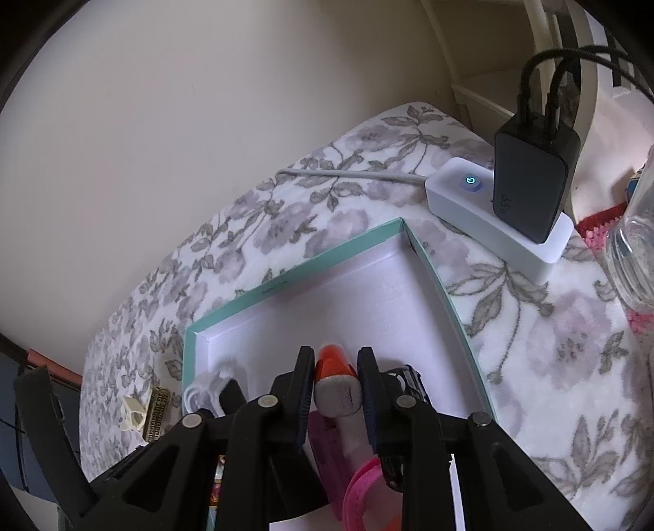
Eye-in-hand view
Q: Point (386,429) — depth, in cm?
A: roughly 6.8 centimeters
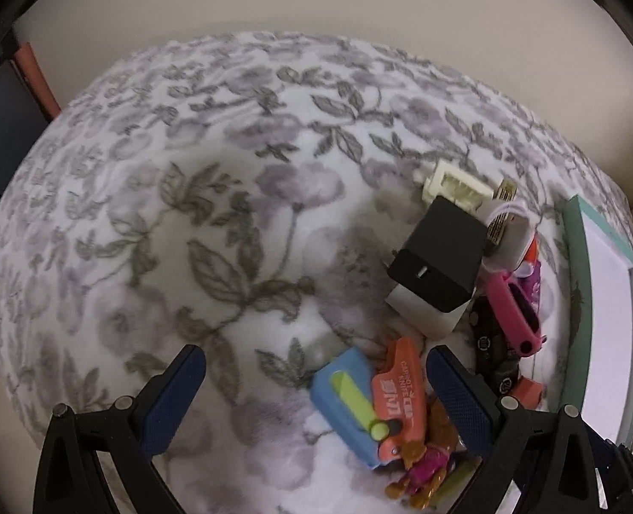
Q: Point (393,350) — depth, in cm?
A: roughly 13.0 centimeters
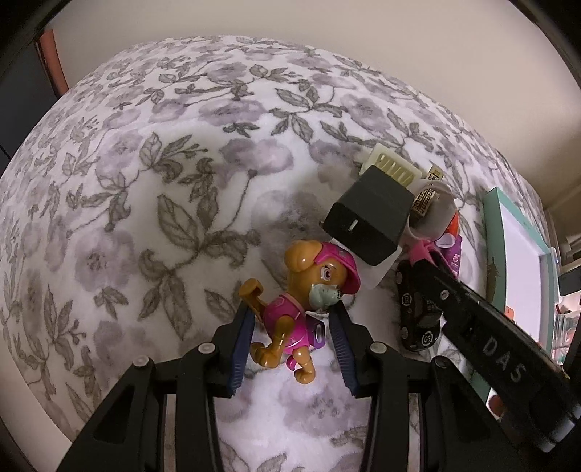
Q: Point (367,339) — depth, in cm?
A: roughly 8.1 centimeters
